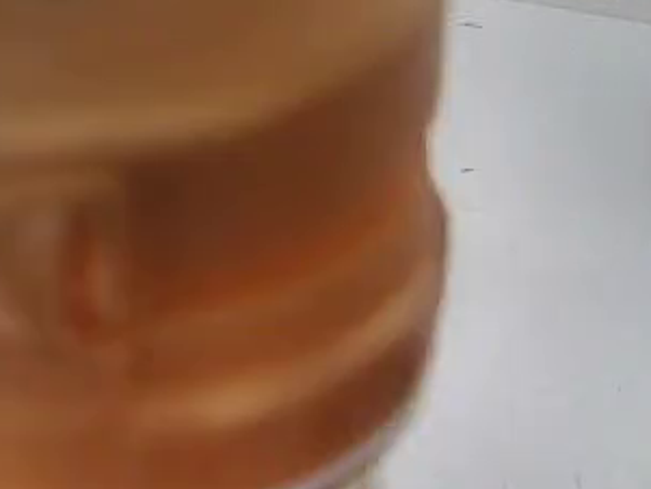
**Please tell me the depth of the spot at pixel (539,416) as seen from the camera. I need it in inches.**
about 14.5 inches

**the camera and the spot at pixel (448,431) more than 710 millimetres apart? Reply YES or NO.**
NO

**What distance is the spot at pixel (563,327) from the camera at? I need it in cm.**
about 40.6 centimetres

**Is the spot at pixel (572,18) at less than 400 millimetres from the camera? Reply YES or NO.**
NO

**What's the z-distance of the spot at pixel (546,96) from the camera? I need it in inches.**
about 21.9 inches

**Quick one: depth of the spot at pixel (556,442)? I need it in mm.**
about 357 millimetres

